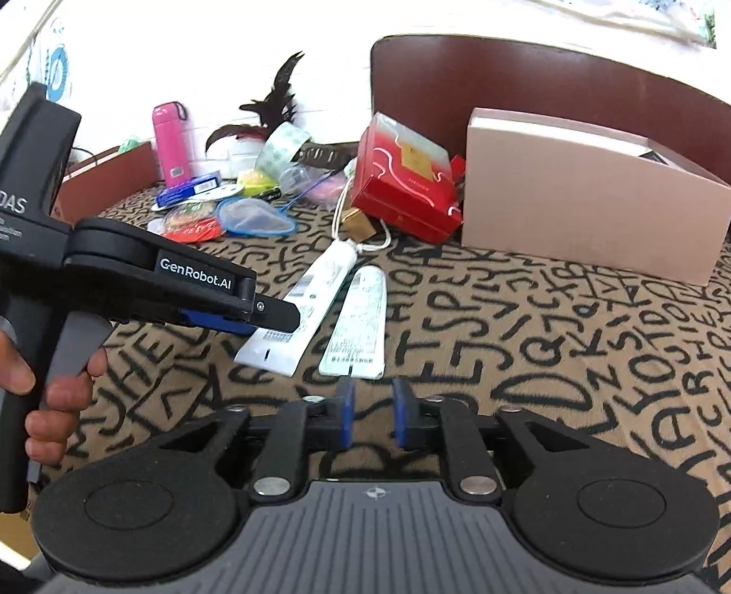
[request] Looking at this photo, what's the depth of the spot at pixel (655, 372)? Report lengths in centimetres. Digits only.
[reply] 17.7
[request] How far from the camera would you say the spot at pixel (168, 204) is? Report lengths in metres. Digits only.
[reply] 0.490
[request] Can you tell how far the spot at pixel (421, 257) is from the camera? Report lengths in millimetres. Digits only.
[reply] 326
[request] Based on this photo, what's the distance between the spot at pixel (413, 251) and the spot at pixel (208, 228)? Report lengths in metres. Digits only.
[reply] 0.243
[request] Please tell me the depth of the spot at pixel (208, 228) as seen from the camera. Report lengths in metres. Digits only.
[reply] 0.391
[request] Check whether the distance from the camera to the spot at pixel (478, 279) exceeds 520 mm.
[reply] no
